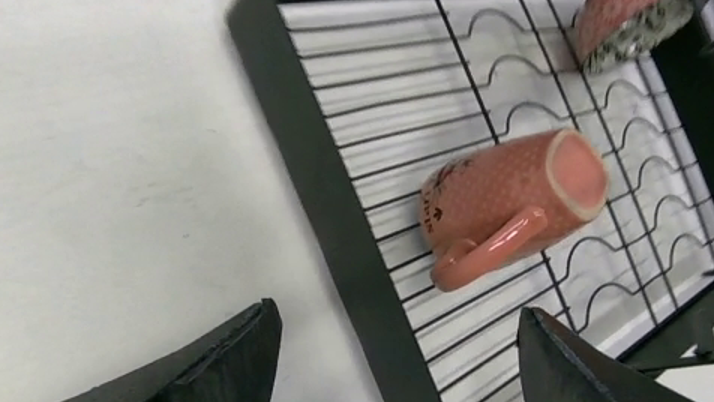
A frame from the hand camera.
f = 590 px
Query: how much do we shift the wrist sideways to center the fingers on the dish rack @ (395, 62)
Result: Left 13 mm
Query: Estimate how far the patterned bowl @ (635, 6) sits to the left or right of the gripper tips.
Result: Right 153 mm
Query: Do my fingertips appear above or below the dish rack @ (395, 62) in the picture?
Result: Below
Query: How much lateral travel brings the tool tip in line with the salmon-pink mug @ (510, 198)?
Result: Right 47 mm
